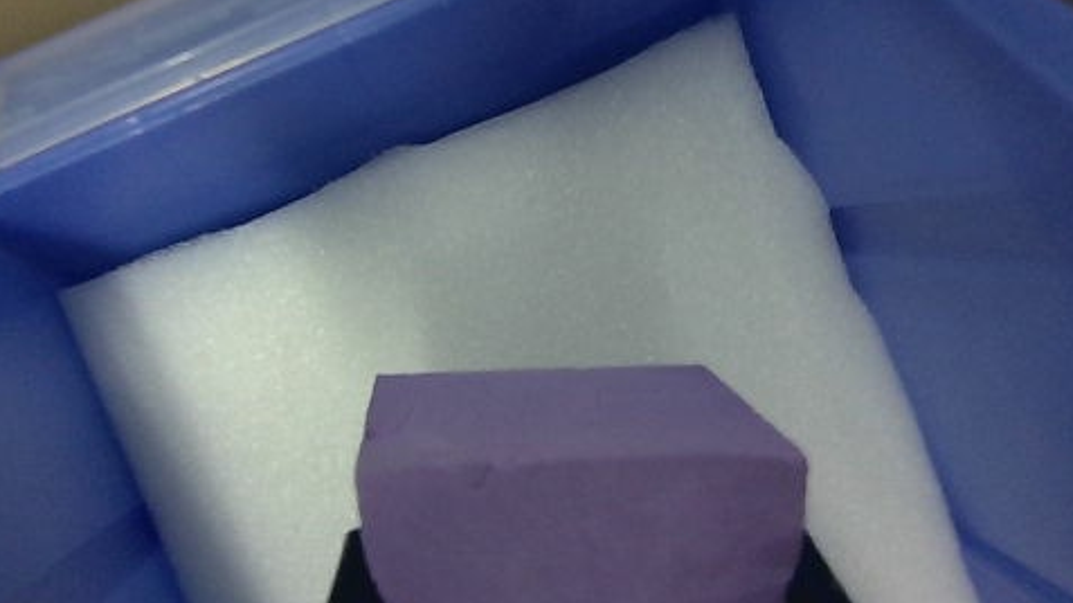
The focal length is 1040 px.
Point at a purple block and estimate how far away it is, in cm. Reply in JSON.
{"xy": [583, 534], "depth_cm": 13.8}
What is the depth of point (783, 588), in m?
0.135
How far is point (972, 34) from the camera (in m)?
0.150
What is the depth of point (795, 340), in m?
0.239
